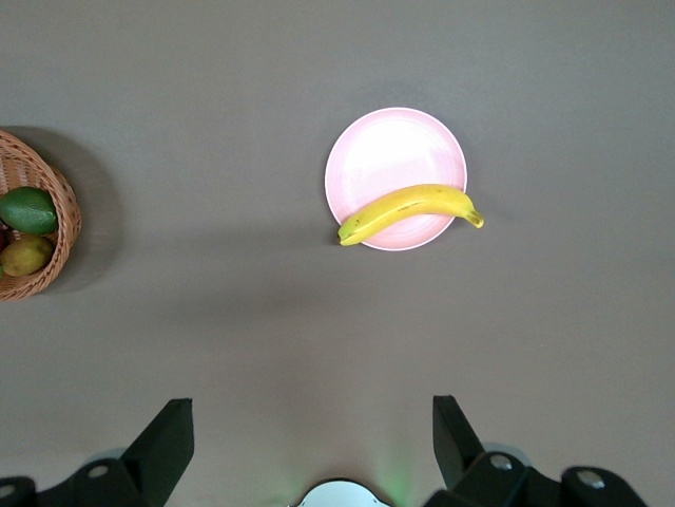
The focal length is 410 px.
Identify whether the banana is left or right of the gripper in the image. right
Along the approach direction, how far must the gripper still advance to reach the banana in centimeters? 39.8
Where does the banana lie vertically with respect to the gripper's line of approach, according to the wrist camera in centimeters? 9.1 up
